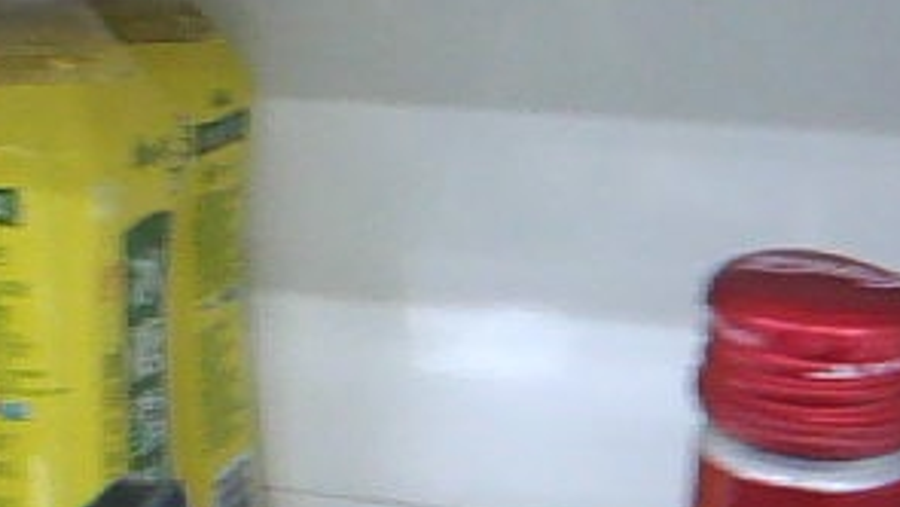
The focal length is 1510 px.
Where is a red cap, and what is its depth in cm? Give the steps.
Position in the image: (819, 337)
Edge pixels: (810, 457), (824, 256)
Apparent span = √((824 - 810)² + (457 - 256)²) = 201 px
True span ≈ 2.3 cm
Distance = focal length · true span / apparent span = 1510 · 2.3 / 201 = 17.3 cm
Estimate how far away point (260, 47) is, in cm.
45.3
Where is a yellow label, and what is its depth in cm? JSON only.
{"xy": [32, 190], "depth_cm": 34.6}
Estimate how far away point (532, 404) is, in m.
0.468
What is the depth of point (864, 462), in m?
0.166
